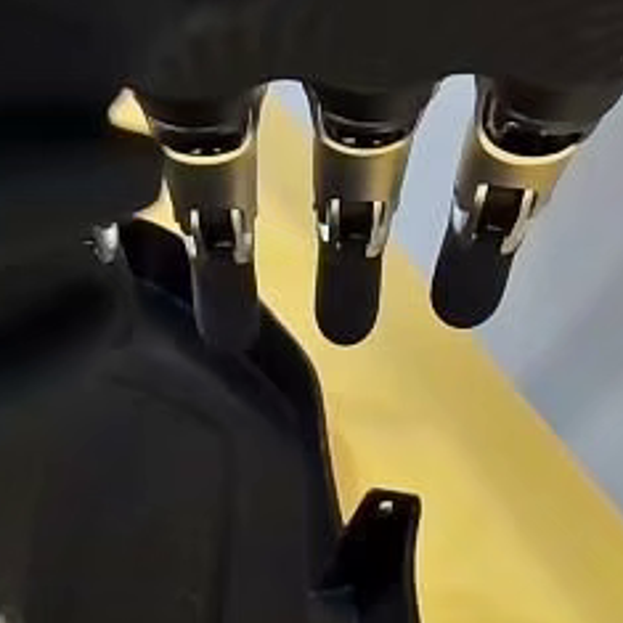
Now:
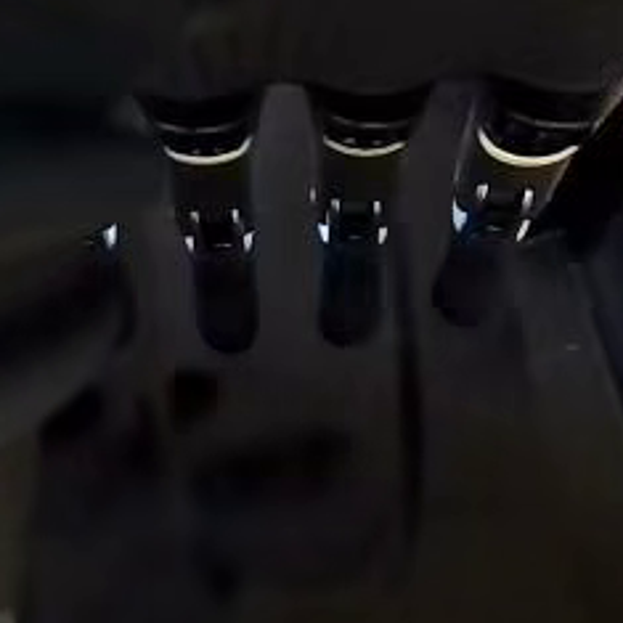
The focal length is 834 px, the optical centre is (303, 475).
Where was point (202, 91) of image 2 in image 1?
on the gripper
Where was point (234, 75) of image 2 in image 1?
on the gripper
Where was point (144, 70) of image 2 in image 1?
on the gripper
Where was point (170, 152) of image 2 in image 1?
on the gripper
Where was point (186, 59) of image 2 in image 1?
on the gripper
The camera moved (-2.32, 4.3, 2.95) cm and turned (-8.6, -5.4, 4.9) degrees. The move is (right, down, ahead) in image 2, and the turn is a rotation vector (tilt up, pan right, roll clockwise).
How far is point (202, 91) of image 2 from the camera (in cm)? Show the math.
Match in image 1: it moves with the camera, so can't triangulate
Depth by eye: about 9.2 cm
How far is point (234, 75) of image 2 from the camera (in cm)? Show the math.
Match in image 1: it moves with the camera, so can't triangulate
Depth by eye: about 8.9 cm
